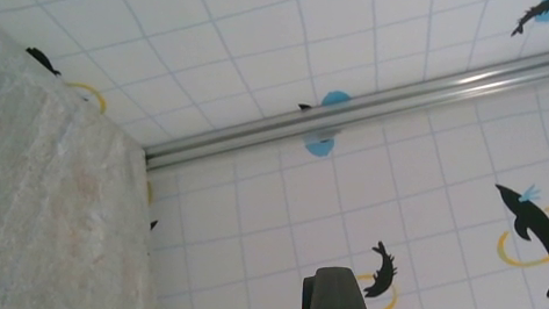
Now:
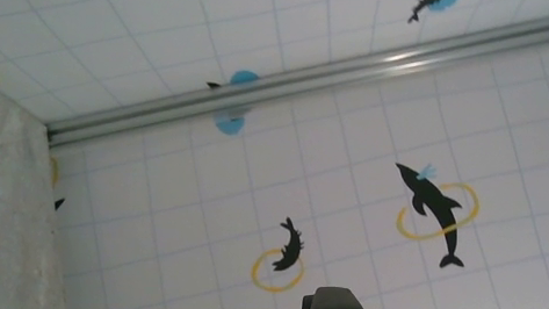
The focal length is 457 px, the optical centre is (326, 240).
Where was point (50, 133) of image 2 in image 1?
[148, 156]
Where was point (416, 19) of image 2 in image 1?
[520, 31]
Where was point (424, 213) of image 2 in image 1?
[528, 237]
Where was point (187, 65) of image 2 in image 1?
[281, 87]
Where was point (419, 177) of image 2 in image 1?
[521, 199]
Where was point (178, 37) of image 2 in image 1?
[276, 59]
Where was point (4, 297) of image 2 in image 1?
out of view
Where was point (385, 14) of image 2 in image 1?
[488, 27]
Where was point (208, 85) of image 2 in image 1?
[299, 107]
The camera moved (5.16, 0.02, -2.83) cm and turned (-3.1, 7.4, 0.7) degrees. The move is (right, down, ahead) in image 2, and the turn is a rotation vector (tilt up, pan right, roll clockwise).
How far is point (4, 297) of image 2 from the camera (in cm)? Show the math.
In image 1: out of view, so can't triangulate
Estimated depth ~ 50.6 cm
